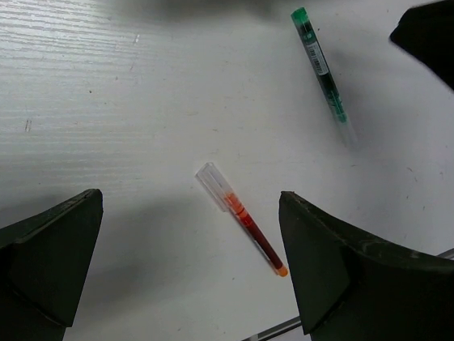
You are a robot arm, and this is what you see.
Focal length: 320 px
what's the side-to-side gap from the fingers to the green pen at [300, 19]
(Unit: inches)
Answer: 3.4 right
Check: the red pen at [209, 175] lies to the left of the end effector? (yes/no)
Answer: no
How far does the hand have to reach forward to get level with the green pen at [300, 19] in inches? Leave out the unit.
Answer: 6.7
